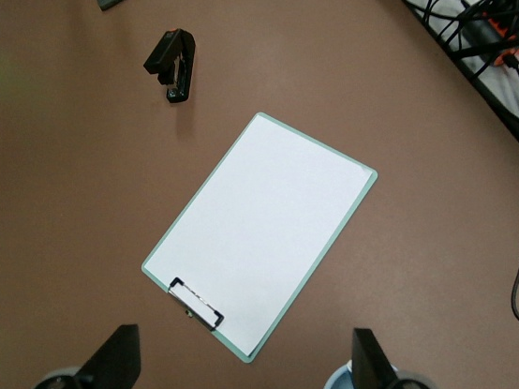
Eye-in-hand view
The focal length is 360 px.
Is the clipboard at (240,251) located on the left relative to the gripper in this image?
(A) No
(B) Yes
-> B
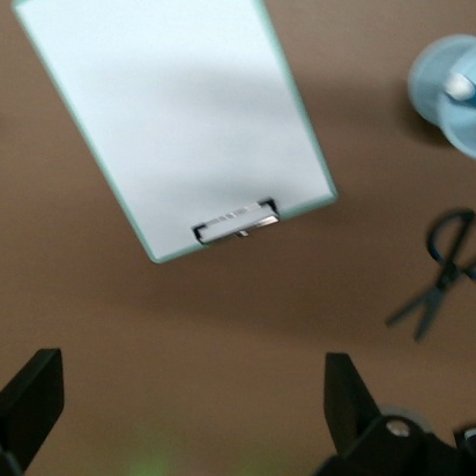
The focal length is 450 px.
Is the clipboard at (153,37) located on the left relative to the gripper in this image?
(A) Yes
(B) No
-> A
